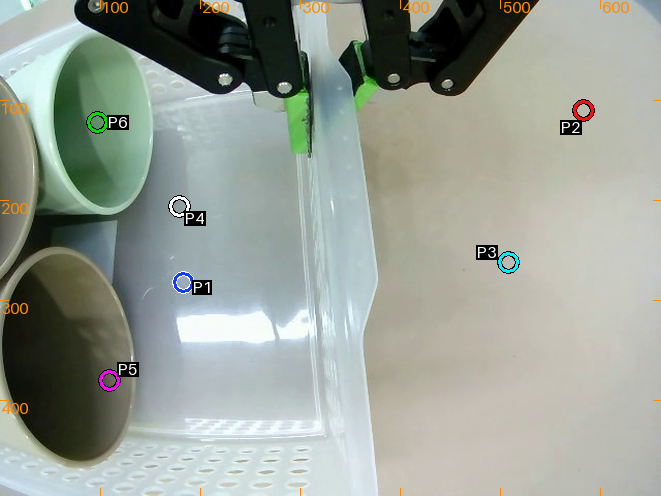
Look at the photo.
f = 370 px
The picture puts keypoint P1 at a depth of 7 in.
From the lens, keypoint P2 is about 9 in away.
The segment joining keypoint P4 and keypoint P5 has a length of 4 in.
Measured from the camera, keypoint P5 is 6 in away.
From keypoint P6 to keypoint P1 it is 4 in.
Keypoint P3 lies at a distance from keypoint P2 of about 6 in.
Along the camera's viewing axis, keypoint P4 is 7 in out.
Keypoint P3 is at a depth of 7 in.
